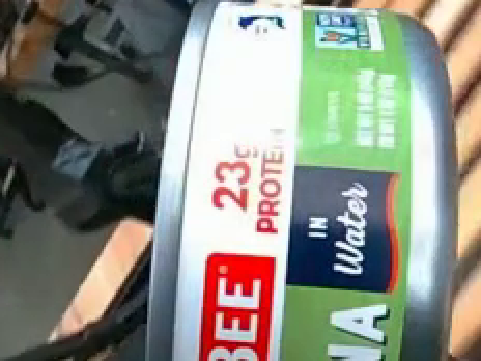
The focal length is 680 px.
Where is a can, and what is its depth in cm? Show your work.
Position in the image: (305, 216)
Edges: (155, 255), (450, 279)
Apparent span = √((450 − 155)² + (279 − 255)²) = 296 px
True span ≈ 3.6 cm
Distance from the camera = focal length × true span / apparent span = 680 × 3.6 / 296 = 8.3 cm
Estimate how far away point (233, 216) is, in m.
0.081
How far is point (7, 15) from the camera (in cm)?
163.3
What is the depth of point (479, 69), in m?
0.289
